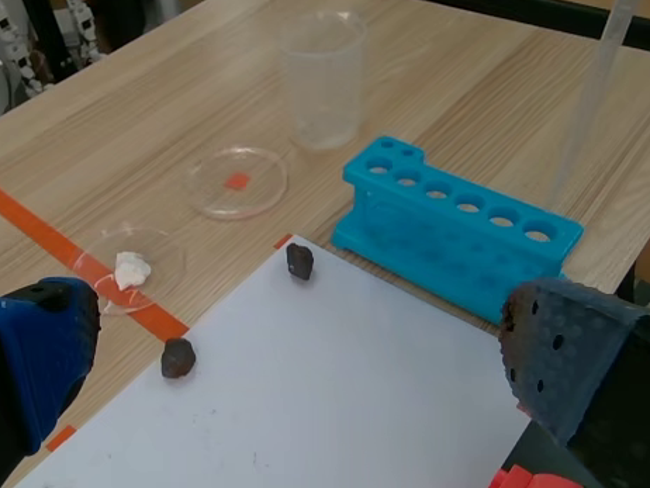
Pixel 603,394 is 0.228m above the tabletop.
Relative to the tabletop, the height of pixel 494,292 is 0.023m.
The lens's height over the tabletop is 0.310m.
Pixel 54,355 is 0.229m above the tabletop.
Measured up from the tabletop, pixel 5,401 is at 0.235m.
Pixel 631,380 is 0.235m above the tabletop.
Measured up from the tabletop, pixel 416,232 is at 0.040m.
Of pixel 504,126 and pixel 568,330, pixel 504,126 is lower.
